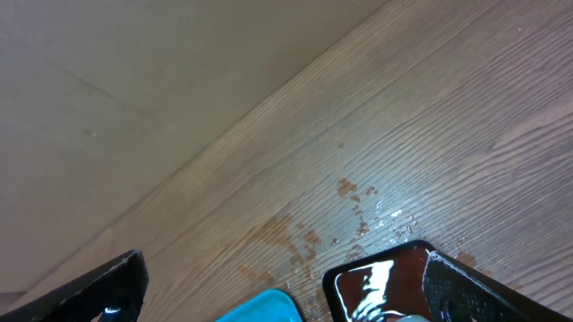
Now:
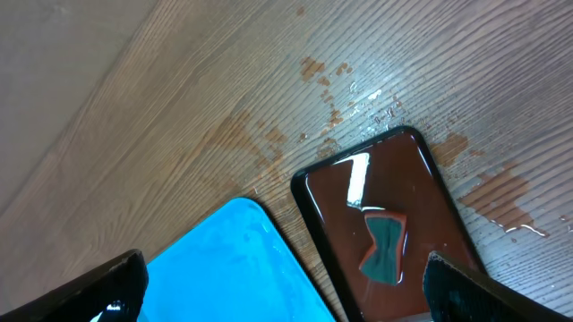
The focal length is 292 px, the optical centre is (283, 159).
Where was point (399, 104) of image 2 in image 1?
[416, 223]
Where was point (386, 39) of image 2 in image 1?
[405, 173]
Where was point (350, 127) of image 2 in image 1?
[375, 237]
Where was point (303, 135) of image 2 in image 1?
[335, 240]
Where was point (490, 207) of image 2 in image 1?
out of view
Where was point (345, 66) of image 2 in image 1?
[373, 189]
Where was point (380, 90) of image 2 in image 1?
[401, 210]
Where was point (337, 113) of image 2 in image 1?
[365, 224]
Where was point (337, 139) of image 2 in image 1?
[364, 247]
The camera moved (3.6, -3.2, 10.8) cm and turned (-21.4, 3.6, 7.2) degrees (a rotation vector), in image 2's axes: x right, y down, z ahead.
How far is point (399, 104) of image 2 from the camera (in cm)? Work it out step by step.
In image 1: (416, 223)
Lens distortion: small
Without the rotation = (416, 223) rotated by (21.4, -3.6, -7.2) degrees = (394, 97)
Disparity in y = 97 − 104 = -7 px, too small to triangulate
Depth by eye ≈ 38.5 cm
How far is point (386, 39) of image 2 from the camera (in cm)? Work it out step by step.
In image 1: (405, 173)
Lens distortion: small
Without the rotation = (405, 173) rotated by (21.4, -3.6, -7.2) degrees = (385, 46)
Disparity in y = 46 − 39 = 7 px, too small to triangulate
Depth by eye ≈ 38.4 cm
